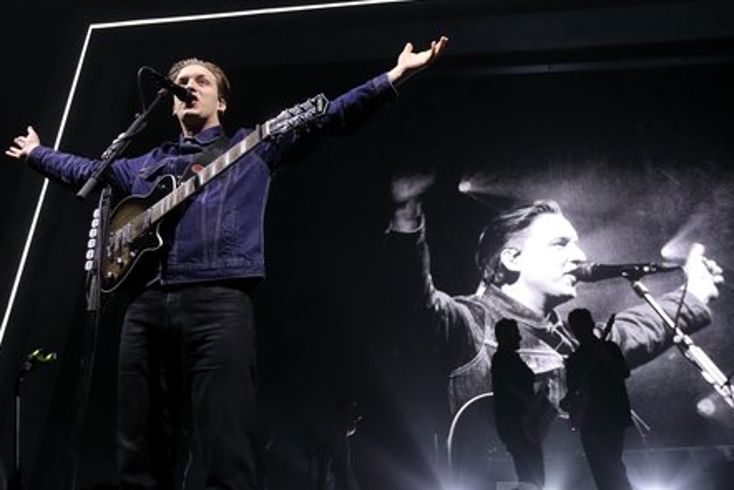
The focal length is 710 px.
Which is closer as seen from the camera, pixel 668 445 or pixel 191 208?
pixel 191 208

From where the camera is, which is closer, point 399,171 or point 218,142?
point 218,142

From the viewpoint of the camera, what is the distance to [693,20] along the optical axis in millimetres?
6610

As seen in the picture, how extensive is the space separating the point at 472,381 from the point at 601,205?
6.68ft

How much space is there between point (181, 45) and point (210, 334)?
5.71 metres

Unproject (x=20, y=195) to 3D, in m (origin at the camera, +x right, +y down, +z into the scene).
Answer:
(-3.20, -0.46, 6.55)

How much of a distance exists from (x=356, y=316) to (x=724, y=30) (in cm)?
435

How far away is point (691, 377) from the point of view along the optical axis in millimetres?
6167

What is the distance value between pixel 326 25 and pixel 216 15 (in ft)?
3.61

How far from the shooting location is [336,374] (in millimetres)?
6547

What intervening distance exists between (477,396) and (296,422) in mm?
1663

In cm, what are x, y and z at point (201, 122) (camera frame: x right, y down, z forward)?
(-69, -51, 296)

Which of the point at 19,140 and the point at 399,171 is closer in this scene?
the point at 19,140

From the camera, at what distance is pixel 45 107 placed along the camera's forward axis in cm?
673

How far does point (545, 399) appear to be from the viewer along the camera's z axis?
20.9ft

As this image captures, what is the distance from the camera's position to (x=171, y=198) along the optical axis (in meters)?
2.66

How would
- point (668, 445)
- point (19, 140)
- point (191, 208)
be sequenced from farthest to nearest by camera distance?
point (668, 445), point (19, 140), point (191, 208)

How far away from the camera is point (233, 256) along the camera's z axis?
7.99 feet

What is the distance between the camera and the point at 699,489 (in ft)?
19.3

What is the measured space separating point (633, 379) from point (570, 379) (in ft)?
3.32

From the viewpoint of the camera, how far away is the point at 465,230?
672cm

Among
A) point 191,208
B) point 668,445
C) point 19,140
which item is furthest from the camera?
point 668,445

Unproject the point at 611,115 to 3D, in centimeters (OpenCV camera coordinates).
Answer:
(235, -124, 676)
